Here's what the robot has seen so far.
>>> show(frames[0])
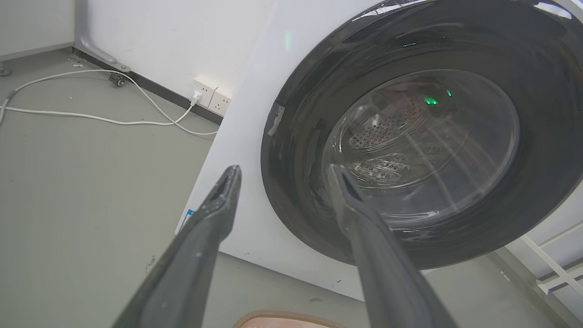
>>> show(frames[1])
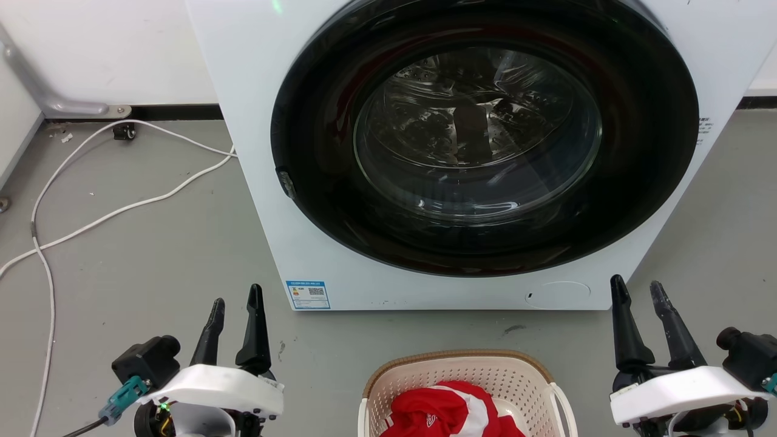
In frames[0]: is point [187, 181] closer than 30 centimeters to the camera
No
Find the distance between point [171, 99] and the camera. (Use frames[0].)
104.3 centimeters
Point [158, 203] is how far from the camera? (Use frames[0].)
64.4 centimeters
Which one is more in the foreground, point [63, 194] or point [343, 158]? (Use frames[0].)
Point [343, 158]
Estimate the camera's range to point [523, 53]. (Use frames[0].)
25.0 centimeters
